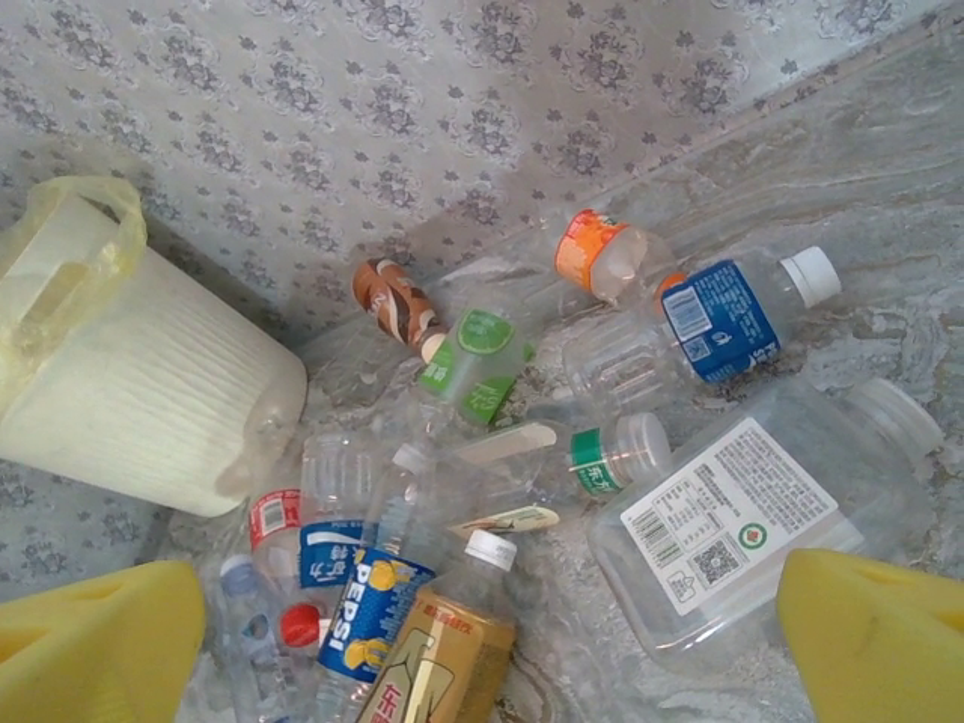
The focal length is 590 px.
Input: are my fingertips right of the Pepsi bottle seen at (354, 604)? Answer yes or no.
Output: Yes
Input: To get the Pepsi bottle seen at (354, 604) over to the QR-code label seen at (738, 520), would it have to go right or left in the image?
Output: Right
